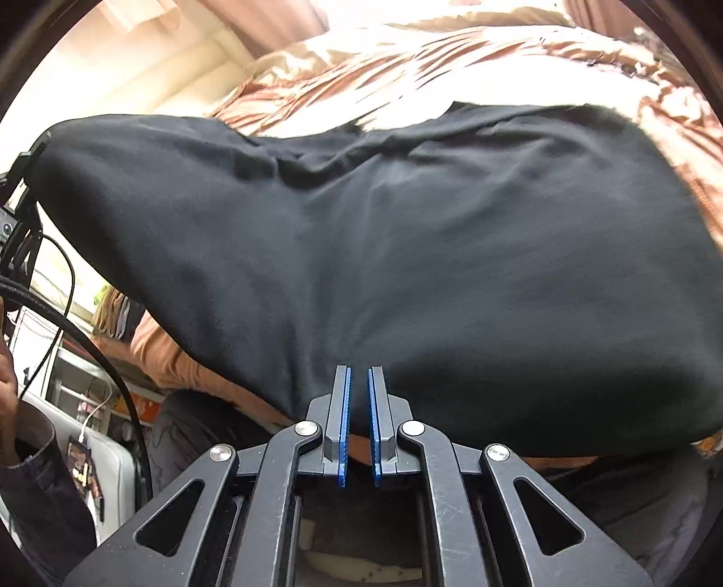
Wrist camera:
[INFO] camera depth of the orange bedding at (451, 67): 447 mm.
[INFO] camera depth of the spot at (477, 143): 215 mm.
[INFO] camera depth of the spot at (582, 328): 102 mm.
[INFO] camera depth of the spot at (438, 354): 135 mm.
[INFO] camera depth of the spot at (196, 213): 169 mm.
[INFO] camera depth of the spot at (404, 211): 204 mm.
